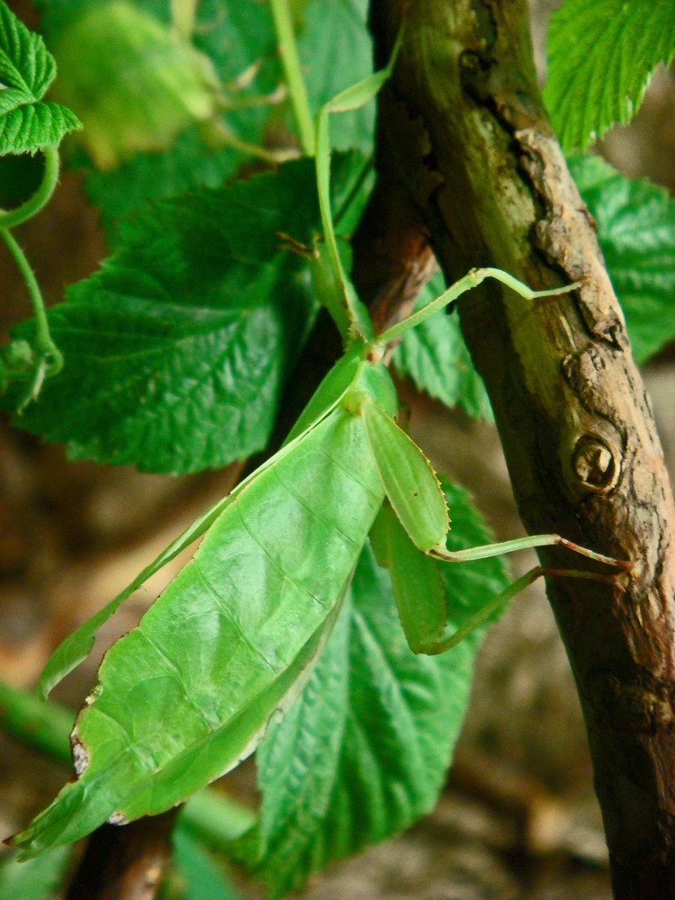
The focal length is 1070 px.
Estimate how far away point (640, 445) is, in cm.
13.1
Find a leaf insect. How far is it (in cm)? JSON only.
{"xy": [272, 576], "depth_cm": 14.2}
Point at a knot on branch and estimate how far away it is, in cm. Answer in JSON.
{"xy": [596, 463], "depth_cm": 12.9}
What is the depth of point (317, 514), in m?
0.145
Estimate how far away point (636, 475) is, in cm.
13.0
